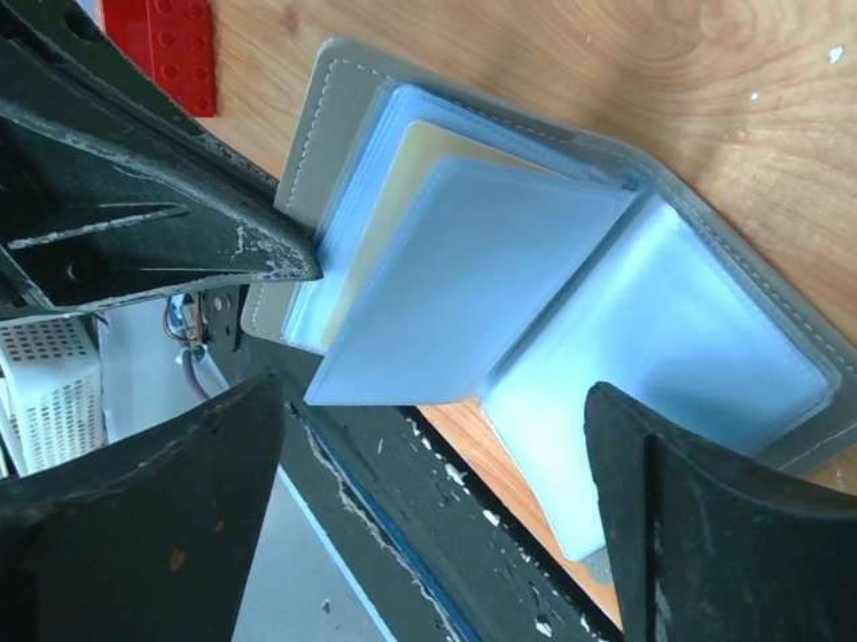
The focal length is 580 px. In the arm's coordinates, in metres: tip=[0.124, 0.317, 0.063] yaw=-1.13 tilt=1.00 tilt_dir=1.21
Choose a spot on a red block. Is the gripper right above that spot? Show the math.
Red block: at (160, 30)
Spot straight below the gripper: (517, 361)
Error right in the image ≈ -0.243 m
Error up in the image ≈ 0.134 m
Image right, in the arm's axes = (cos(yaw), sin(yaw)) = (cos(-1.13), sin(-1.13)) = (0.427, -0.904)
Image up, in the arm's axes = (-sin(yaw), cos(yaw)) = (0.904, 0.427)
Move = error right · image right + error up · image up = -0.243 · (0.427, -0.904) + 0.134 · (0.904, 0.427) = (0.017, 0.277) m
Target = tip + move = (0.124, 0.317) + (0.017, 0.277) = (0.141, 0.594) m
Distance to move = √(0.017² + 0.277²) = 0.278 m
Lined up (within 0.02 m)? 0.278 ≥ 0.02, so no
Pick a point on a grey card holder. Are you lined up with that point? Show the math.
Grey card holder: at (700, 280)
Spot straight below the gripper: (517, 361)
Error right in the image ≈ 0.050 m
Error up in the image ≈ 0.029 m
Image right, in the arm's axes = (cos(yaw), sin(yaw)) = (cos(-1.13), sin(-1.13)) = (0.427, -0.904)
Image up, in the arm's axes = (-sin(yaw), cos(yaw)) = (0.904, 0.427)
Move = error right · image right + error up · image up = 0.050 · (0.427, -0.904) + 0.029 · (0.904, 0.427) = (0.048, -0.033) m
Target = tip + move = (0.124, 0.317) + (0.048, -0.033) = (0.172, 0.284) m
Distance to move = √(0.048² + (-0.033)²) = 0.058 m
Lined up (within 0.02 m)? 0.058 ≥ 0.02, so no
